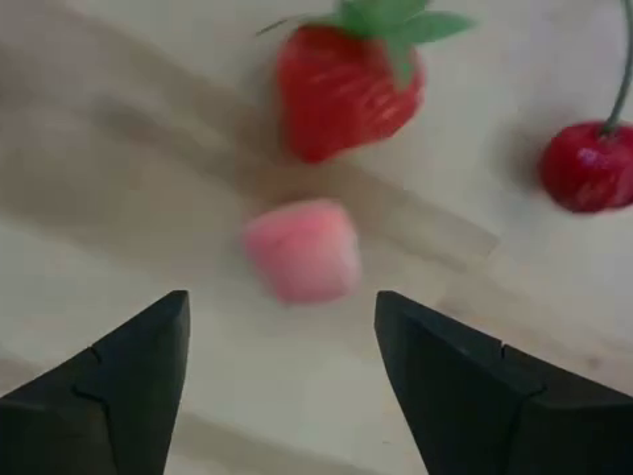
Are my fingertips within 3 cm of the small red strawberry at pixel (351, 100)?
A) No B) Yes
A

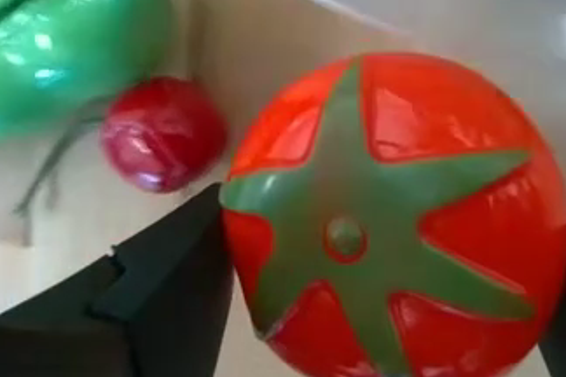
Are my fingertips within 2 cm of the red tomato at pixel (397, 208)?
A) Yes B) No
B

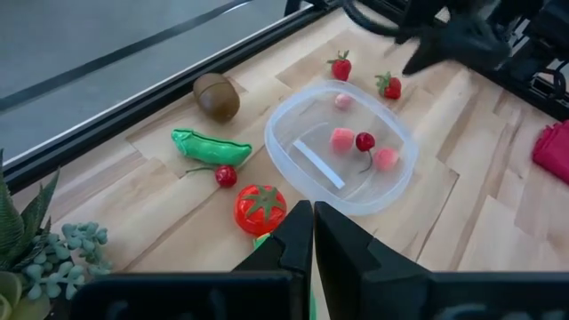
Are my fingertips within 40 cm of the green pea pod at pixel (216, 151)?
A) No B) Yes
B

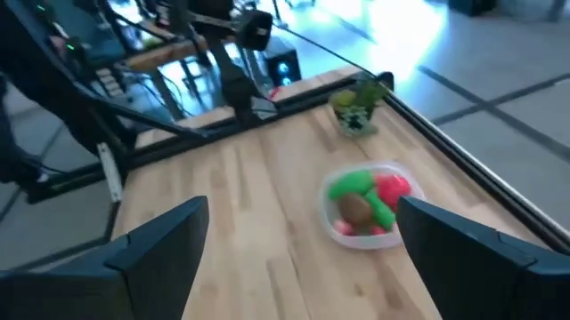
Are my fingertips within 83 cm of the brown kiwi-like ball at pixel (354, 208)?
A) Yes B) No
A

